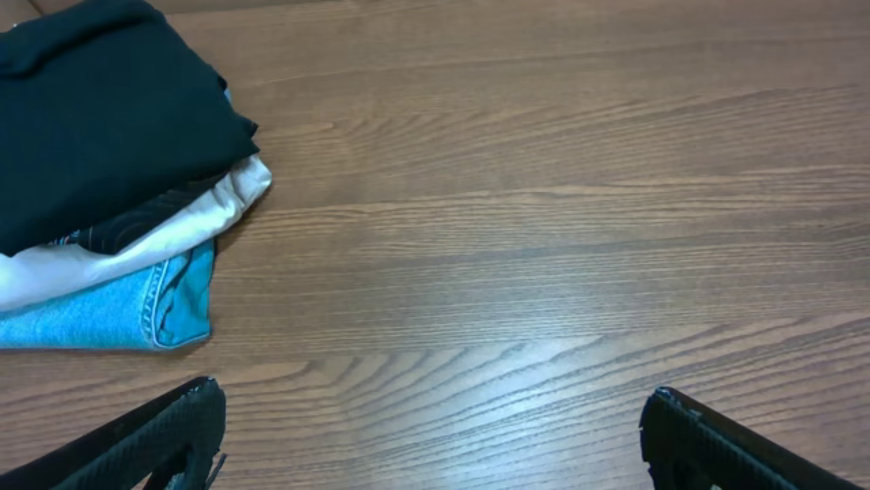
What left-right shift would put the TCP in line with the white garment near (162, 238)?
left by 0.241 m
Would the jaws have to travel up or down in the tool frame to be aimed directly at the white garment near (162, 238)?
down
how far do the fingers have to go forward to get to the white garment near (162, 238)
0.277 m
